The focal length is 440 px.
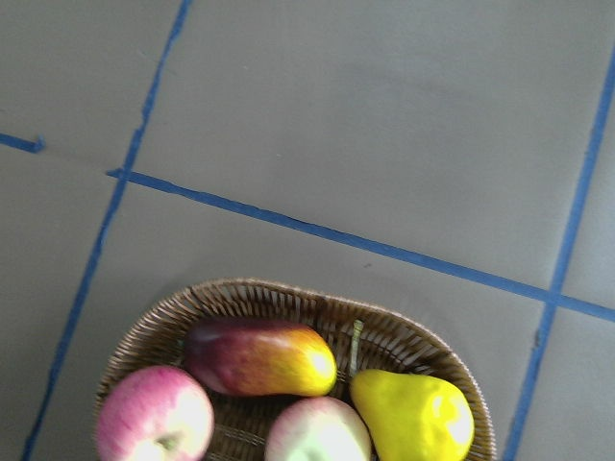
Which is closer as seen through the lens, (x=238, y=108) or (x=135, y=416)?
(x=135, y=416)

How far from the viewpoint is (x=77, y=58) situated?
0.434 metres

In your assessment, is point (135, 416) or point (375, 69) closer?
point (135, 416)

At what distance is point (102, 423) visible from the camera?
1.064 feet

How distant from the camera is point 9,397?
1.337 feet

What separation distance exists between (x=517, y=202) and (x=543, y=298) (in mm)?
86

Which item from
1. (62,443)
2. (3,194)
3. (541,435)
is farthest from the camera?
(3,194)

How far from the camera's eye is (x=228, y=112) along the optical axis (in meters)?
0.418

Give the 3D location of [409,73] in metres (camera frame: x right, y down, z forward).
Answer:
(0.093, -0.143, 0.409)

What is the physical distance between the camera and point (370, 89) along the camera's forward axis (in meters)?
0.410

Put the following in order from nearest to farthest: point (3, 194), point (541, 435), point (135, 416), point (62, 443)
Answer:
point (135, 416) → point (541, 435) → point (62, 443) → point (3, 194)

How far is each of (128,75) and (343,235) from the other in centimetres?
25.9

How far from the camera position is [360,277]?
0.394 metres

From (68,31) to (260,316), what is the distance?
33.9 centimetres

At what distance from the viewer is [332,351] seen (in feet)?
1.235

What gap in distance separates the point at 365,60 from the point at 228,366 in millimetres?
294

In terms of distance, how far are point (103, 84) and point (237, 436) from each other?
0.350 meters

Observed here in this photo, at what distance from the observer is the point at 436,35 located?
411 millimetres

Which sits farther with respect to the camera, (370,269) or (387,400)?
(370,269)

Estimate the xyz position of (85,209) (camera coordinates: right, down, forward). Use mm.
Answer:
(-211, -18, 419)

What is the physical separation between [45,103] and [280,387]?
351 millimetres

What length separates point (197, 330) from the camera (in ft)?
1.128

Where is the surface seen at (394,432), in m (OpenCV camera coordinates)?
(0.060, 0.143, 0.311)
